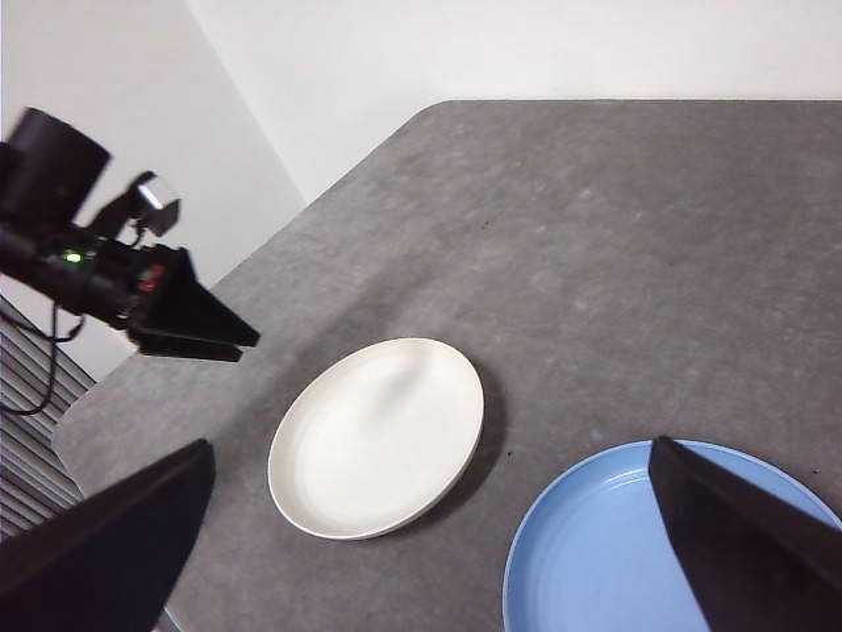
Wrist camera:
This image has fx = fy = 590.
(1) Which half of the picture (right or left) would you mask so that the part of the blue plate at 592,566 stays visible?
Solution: left
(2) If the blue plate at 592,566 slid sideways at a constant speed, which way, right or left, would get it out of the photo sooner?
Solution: right
